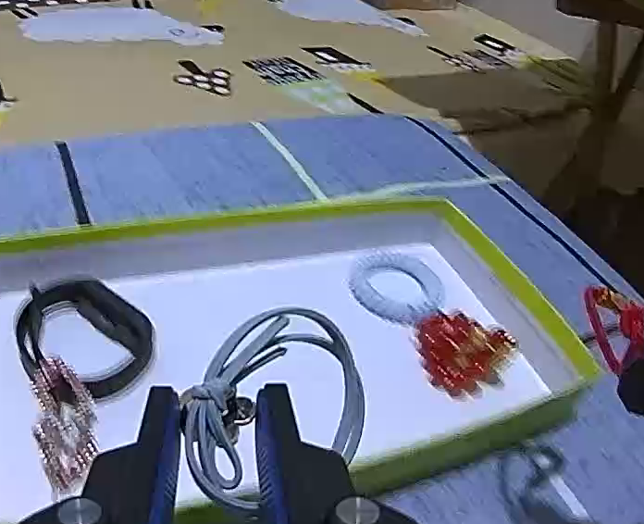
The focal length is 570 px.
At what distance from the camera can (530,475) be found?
23.4 centimetres

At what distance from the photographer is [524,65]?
1.021 meters

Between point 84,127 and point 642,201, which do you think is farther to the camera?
point 642,201

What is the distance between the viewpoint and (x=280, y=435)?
100 mm

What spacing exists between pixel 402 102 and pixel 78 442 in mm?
662

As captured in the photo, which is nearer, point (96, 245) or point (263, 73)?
point (96, 245)

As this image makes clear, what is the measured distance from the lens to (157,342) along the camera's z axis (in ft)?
0.826

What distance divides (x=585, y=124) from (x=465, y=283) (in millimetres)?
682

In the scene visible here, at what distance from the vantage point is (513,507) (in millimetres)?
219

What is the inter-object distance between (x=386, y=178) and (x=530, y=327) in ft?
0.567

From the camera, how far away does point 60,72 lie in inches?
26.45

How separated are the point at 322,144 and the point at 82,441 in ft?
1.013

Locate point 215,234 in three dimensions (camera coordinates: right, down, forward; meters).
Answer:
(-0.055, -0.014, 0.292)

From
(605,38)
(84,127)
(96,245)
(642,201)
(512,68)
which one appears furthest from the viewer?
(642,201)

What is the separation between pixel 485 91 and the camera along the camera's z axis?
0.823m

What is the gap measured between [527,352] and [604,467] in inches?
3.03

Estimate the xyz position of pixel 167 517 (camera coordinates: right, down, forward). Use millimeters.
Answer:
(-23, 41, 81)

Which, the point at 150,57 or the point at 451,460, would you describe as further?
the point at 150,57

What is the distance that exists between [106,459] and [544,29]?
1.462 metres

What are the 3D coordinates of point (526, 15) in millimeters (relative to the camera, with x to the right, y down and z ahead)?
(547, -613, 1295)

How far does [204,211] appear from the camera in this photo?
0.343 metres

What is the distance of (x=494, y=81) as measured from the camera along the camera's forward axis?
881 millimetres

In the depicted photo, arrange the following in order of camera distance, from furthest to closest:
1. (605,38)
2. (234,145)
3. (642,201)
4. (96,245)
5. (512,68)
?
(642,201) → (512,68) → (605,38) → (234,145) → (96,245)
